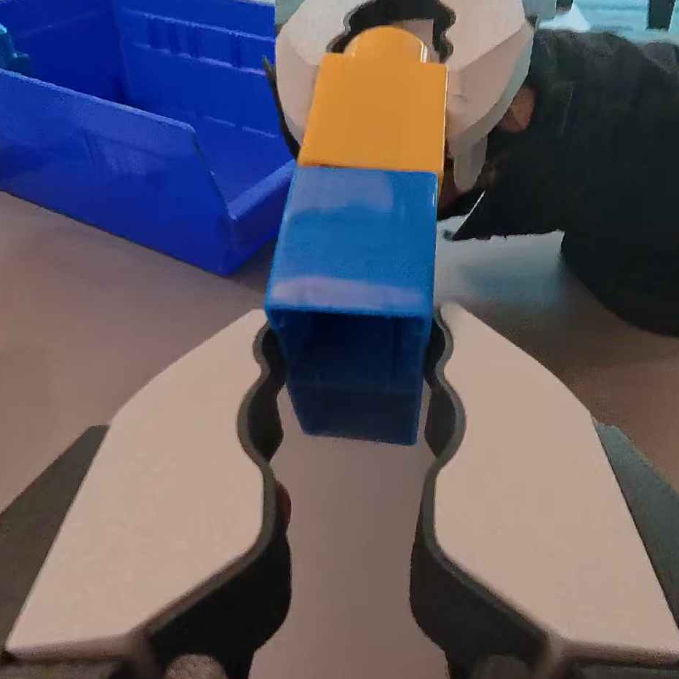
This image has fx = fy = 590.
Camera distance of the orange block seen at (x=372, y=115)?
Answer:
about 136 millimetres
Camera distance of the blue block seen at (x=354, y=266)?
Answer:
about 113 millimetres
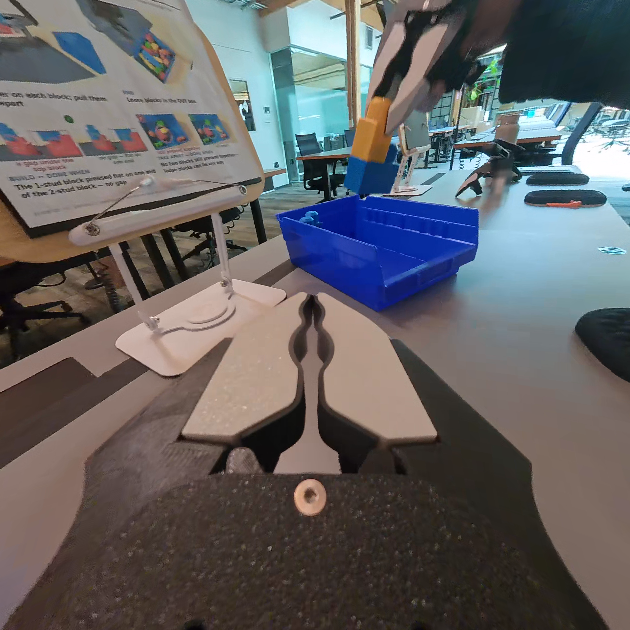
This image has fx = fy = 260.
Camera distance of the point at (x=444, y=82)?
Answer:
about 286 millimetres
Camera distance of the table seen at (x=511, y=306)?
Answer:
about 360 millimetres
